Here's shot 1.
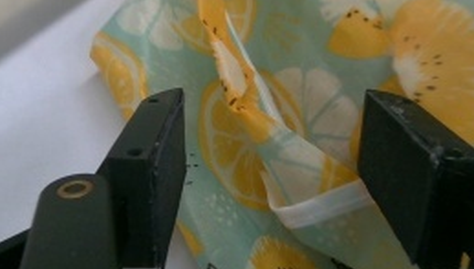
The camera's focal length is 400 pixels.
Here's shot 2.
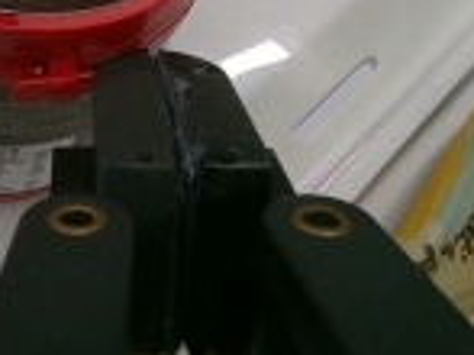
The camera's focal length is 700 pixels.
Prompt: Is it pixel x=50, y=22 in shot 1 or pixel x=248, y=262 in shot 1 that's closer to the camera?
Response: pixel x=248, y=262 in shot 1

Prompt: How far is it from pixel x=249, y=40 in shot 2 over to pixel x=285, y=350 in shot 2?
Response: 4.8 in

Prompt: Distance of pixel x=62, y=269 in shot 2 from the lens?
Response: 2.6 in

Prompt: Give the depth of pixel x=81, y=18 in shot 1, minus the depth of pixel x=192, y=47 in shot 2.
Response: -1.1 in

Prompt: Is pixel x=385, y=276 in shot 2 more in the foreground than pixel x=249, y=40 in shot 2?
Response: yes

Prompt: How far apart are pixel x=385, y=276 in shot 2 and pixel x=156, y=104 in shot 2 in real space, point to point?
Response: 1.4 in

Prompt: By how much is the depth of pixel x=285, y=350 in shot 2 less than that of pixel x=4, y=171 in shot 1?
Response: 1.9 in

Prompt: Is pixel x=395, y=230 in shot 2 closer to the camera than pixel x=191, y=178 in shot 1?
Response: no

